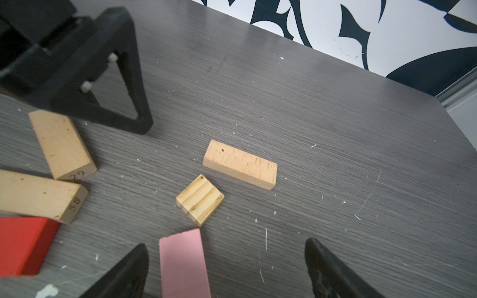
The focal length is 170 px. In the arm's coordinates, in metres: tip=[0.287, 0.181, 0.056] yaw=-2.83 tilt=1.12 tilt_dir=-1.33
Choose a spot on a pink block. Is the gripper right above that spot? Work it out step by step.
Pink block: pixel (184, 278)
Where the gripper would land: (217, 256)
Offset right in the picture ≈ -0.022 m
Offset up in the picture ≈ -0.014 m
Picture right, in the arm's axes = (cos(yaw), sin(yaw)) = (cos(-2.83), sin(-2.83)) = (-0.952, -0.307)
Picture up, in the arm's axes = (-sin(yaw), cos(yaw)) = (0.307, -0.952)
Move = offset right * picture right + offset up * picture up = -0.022 * (-0.952, -0.307) + (-0.014) * (0.307, -0.952) = (0.017, 0.020) m
New position = tip + move = (0.287, 0.181) + (0.017, 0.020) = (0.304, 0.201) m
Distance to move = sqrt(0.017^2 + 0.020^2) = 0.026 m
Lined up (within 0.02 m)? 0.026 >= 0.02, so no
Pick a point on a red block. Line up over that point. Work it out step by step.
Red block: pixel (30, 233)
Where the gripper would land: (217, 256)
Offset right in the picture ≈ -0.122 m
Offset up in the picture ≈ 0.009 m
Picture right, in the arm's axes = (cos(yaw), sin(yaw)) = (cos(-2.83), sin(-2.83)) = (-0.952, -0.307)
Picture up, in the arm's axes = (-sin(yaw), cos(yaw)) = (0.307, -0.952)
Move = offset right * picture right + offset up * picture up = -0.122 * (-0.952, -0.307) + 0.009 * (0.307, -0.952) = (0.119, 0.029) m
New position = tip + move = (0.287, 0.181) + (0.119, 0.029) = (0.406, 0.210) m
Distance to move = sqrt(0.119^2 + 0.029^2) = 0.122 m
Lined up already (within 0.02 m)? 0.122 >= 0.02, so no
